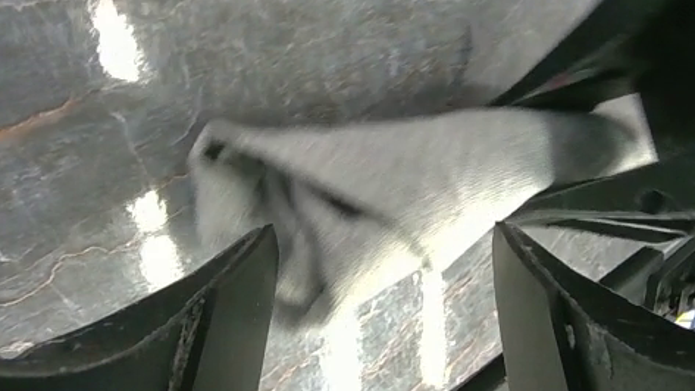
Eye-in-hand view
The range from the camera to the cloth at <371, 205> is 157 millimeters.
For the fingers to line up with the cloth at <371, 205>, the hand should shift 4 millimeters left.
